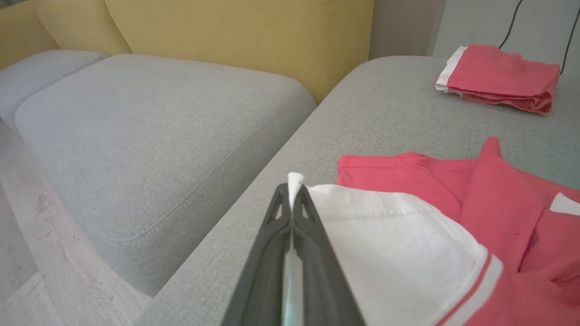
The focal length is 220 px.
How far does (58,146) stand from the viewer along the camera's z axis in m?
0.508

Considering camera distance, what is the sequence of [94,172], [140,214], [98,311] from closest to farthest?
[140,214] → [94,172] → [98,311]

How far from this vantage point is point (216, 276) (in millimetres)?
231

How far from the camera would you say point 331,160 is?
0.304 m

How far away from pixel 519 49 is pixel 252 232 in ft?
3.510

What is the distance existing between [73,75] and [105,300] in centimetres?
88.3

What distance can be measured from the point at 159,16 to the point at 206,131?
2.248ft

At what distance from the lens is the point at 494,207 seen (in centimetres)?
18.1

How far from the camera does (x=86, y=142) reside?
47.8cm

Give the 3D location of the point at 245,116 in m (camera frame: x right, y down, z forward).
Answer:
(-0.093, -0.118, 0.465)

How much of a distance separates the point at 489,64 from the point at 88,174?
0.724m

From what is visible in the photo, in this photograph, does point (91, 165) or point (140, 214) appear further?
point (91, 165)

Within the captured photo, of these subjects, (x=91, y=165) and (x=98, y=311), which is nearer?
(x=91, y=165)

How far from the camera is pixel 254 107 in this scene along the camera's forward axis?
1.580 feet

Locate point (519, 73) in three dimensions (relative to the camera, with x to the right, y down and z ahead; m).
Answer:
(0.342, -0.147, 0.310)

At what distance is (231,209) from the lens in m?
0.303

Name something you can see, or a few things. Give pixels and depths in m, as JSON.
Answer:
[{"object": "yellow backrest", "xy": [226, 31], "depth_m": 0.665}]

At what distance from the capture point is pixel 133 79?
68.6 centimetres
